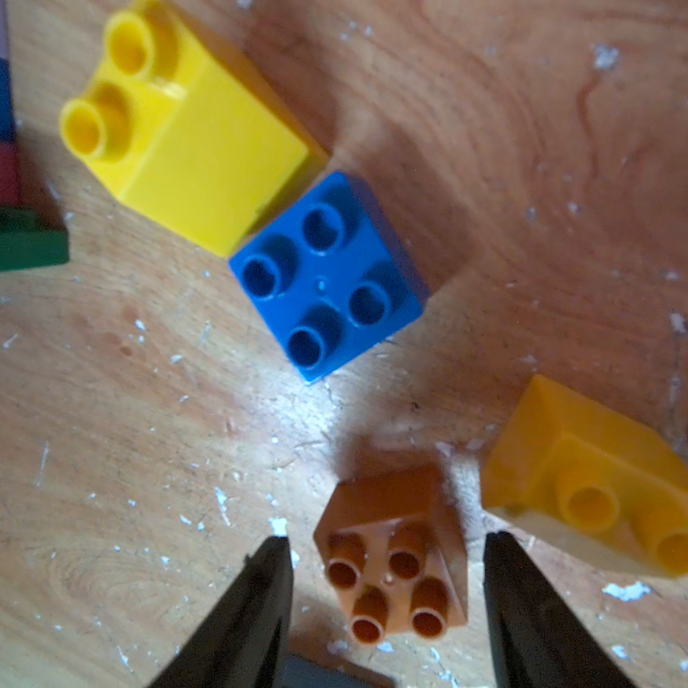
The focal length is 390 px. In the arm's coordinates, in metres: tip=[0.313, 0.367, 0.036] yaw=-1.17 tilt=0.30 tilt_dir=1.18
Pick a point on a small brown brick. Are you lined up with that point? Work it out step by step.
Small brown brick: pixel (395, 554)
Going straight down, the gripper lands at: (389, 555)
Gap right in the picture ≈ 0.001 m
Gap up in the picture ≈ 0.002 m
Picture right, in the arm's axes = (cos(yaw), sin(yaw)) = (cos(-1.17), sin(-1.17)) = (0.390, -0.921)
Picture up, in the arm's axes = (-sin(yaw), cos(yaw)) = (0.921, 0.390)
Move = gap right * picture right + gap up * picture up = 0.001 * (0.390, -0.921) + 0.002 * (0.921, 0.390) = (0.002, 0.000) m
New position = tip + move = (0.313, 0.367) + (0.002, 0.000) = (0.315, 0.367) m
Length of the move = sqrt(0.002^2 + 0.000^2) = 0.002 m
Lined up (within 0.02 m)? 0.002 < 0.02, so yes
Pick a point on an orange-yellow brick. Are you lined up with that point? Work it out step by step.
Orange-yellow brick: pixel (599, 495)
Going straight down, the gripper lands at: (389, 555)
Gap right in the picture ≈ 0.041 m
Gap up in the picture ≈ 0.029 m
Picture right, in the arm's axes = (cos(yaw), sin(yaw)) = (cos(-1.17), sin(-1.17)) = (0.390, -0.921)
Picture up, in the arm's axes = (-sin(yaw), cos(yaw)) = (0.921, 0.390)
Move = gap right * picture right + gap up * picture up = 0.041 * (0.390, -0.921) + 0.029 * (0.921, 0.390) = (0.043, -0.026) m
New position = tip + move = (0.313, 0.367) + (0.043, -0.026) = (0.356, 0.341) m
Length of the move = sqrt(0.043^2 + (-0.026)^2) = 0.050 m
Lined up (within 0.02 m)? 0.050 >= 0.02, so no
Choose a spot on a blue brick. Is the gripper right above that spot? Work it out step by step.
Blue brick: pixel (328, 277)
Going straight down, the gripper lands at: (389, 555)
Gap right in the picture ≈ -0.013 m
Gap up in the picture ≈ 0.063 m
Picture right, in the arm's axes = (cos(yaw), sin(yaw)) = (cos(-1.17), sin(-1.17)) = (0.390, -0.921)
Picture up, in the arm's axes = (-sin(yaw), cos(yaw)) = (0.921, 0.390)
Move = gap right * picture right + gap up * picture up = -0.013 * (0.390, -0.921) + 0.063 * (0.921, 0.390) = (0.053, 0.037) m
New position = tip + move = (0.313, 0.367) + (0.053, 0.037) = (0.366, 0.404) m
Length of the move = sqrt(0.053^2 + 0.037^2) = 0.065 m
Lined up (within 0.02 m)? 0.065 >= 0.02, so no
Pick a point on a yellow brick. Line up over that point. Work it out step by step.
Yellow brick: pixel (183, 130)
Going straight down, the gripper lands at: (389, 555)
Gap right in the picture ≈ -0.038 m
Gap up in the picture ≈ 0.089 m
Picture right, in the arm's axes = (cos(yaw), sin(yaw)) = (cos(-1.17), sin(-1.17)) = (0.390, -0.921)
Picture up, in the arm's axes = (-sin(yaw), cos(yaw)) = (0.921, 0.390)
Move = gap right * picture right + gap up * picture up = -0.038 * (0.390, -0.921) + 0.089 * (0.921, 0.390) = (0.067, 0.070) m
New position = tip + move = (0.313, 0.367) + (0.067, 0.070) = (0.380, 0.437) m
Length of the move = sqrt(0.067^2 + 0.070^2) = 0.097 m
Lined up already (within 0.02 m)? 0.097 >= 0.02, so no
